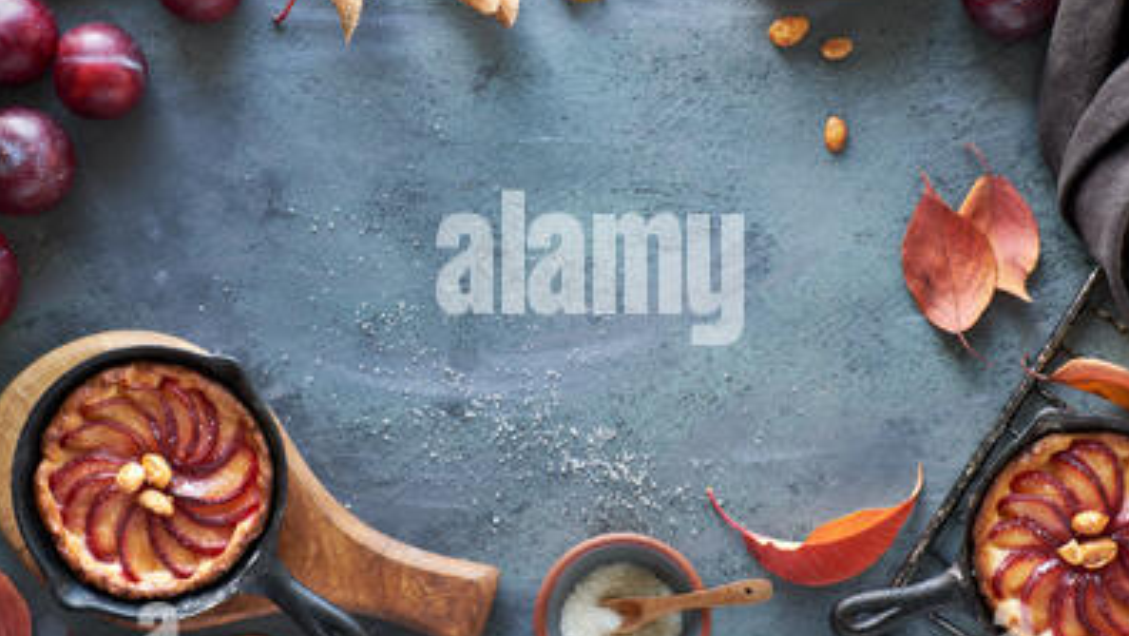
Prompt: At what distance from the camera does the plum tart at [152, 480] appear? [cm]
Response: 94.2 centimetres

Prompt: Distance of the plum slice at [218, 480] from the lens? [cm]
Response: 95.5 centimetres

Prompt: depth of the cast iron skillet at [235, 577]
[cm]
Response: 94.5 centimetres

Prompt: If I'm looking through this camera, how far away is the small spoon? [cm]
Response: 95.8 centimetres

